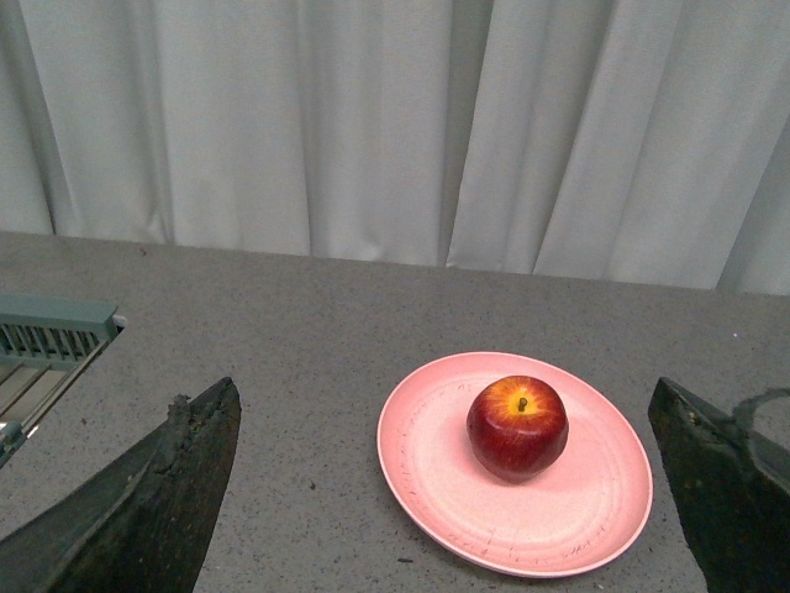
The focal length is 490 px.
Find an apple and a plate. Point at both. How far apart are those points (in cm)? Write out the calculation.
Apple: pixel (517, 426), depth ≈ 37.4 cm
Plate: pixel (432, 483), depth ≈ 40.5 cm
Offset across the image ≈ 8.3 cm
Depth offset = 40.5 - 37.4 = 3.1 cm
Total distance = √(offset across the image² + depth offset²) = √(8.3² + 3.1²) = 8.9 cm
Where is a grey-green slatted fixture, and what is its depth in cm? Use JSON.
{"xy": [49, 335], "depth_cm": 59.7}
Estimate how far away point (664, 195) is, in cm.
64.2
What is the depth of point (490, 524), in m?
0.379
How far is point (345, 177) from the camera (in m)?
0.669
